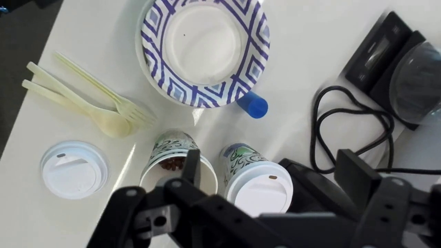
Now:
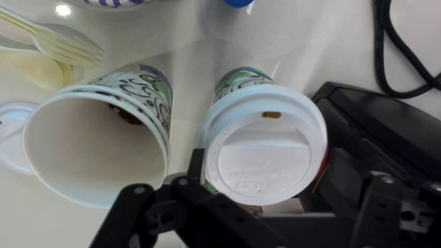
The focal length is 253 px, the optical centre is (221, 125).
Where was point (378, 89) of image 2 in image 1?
[311, 167]
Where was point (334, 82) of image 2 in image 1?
[288, 159]
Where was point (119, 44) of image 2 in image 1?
[168, 117]
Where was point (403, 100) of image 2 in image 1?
[323, 175]
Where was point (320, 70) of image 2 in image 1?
[282, 151]
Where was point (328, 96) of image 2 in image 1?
[286, 167]
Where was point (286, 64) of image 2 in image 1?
[263, 145]
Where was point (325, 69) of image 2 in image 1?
[284, 151]
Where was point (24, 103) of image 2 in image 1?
[85, 143]
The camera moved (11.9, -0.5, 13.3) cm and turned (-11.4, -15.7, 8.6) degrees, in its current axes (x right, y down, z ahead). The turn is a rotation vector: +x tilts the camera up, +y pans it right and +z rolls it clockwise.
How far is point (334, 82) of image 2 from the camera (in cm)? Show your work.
In image 1: (288, 159)
Lens distortion: small
With the camera's turn undone = (288, 159) rotated by (11.4, 15.7, -8.6) degrees = (371, 92)
Disparity in x = 371 - 334 = 37 px
Pixels from centre = 371 - 221 = 150 px
Depth = (focal length · move right - pixels from centre · move ahead) / disparity = (253 · 11.9 - 150 · 13.3) / 37 = (3010.7 - 1995) / 37 = 1015.7 / 37 = 27.5 cm
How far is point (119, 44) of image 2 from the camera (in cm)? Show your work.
In image 1: (168, 117)
Lens distortion: small
With the camera's turn undone = (168, 117) rotated by (11.4, 15.7, -8.6) degrees = (233, 69)
Disparity in x = 233 - 119 = 114 px
Pixels from centre = 233 - 221 = 12 px
Depth = (focal length · move right - pixels from centre · move ahead) / disparity = (253 · 11.9 - 12 · 13.3) / 114 = (3010.7 - 159.6) / 114 = 2851.1 / 114 = 25.0 cm
